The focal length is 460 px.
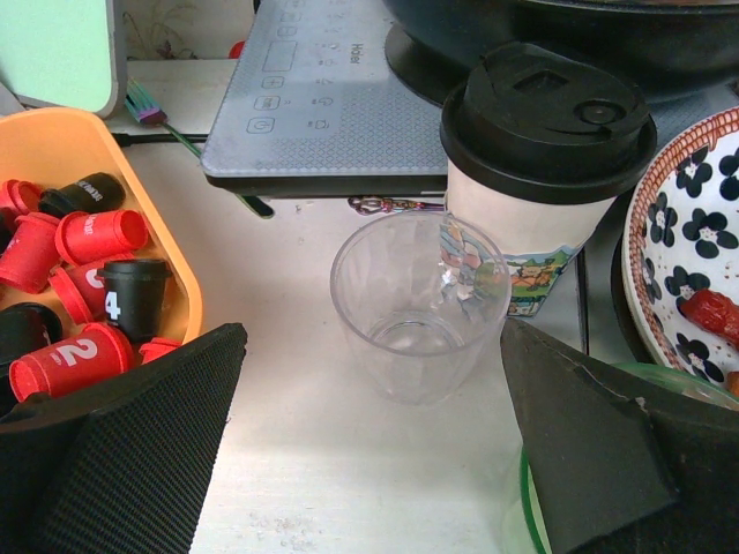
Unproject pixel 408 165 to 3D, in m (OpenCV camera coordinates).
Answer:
(0.021, -0.067, 0.266)

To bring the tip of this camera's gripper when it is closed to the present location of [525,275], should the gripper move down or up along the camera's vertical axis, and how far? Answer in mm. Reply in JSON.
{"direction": "up", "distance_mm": 20}

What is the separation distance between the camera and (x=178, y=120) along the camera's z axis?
0.381 m

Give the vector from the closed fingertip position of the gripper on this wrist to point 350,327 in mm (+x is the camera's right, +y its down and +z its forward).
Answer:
(-3, -1, 18)

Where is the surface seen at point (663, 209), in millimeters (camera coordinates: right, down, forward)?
(147, -36, 227)

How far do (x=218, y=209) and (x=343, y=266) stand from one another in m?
0.166

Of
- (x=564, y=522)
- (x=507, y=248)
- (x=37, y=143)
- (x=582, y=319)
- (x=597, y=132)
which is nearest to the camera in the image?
(x=564, y=522)

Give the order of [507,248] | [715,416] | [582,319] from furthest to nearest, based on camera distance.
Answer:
1. [582,319]
2. [507,248]
3. [715,416]

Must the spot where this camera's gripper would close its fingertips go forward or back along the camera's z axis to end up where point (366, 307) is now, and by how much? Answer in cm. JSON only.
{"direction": "forward", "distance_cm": 7.8}

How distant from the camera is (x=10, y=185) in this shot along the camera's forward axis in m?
0.284

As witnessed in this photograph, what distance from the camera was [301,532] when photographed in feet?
0.648

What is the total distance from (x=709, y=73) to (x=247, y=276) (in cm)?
26.9

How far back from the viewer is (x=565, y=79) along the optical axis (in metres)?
0.184

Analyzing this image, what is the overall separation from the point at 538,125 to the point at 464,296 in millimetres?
89

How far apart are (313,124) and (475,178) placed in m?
0.151

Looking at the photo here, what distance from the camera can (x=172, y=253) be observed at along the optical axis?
20.9cm

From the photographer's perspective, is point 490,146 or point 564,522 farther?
point 490,146

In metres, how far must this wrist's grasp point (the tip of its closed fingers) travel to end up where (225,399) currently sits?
0.044

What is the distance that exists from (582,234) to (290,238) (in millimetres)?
178

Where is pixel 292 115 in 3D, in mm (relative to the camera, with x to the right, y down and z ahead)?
(-53, -108, 299)

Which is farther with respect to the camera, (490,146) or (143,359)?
(143,359)

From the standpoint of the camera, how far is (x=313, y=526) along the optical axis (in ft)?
0.651

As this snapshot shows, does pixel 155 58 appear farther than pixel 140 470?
Yes

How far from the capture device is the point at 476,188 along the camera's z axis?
187 mm

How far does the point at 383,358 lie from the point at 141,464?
0.097 m

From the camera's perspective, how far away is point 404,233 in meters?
0.210

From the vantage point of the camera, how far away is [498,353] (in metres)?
0.245
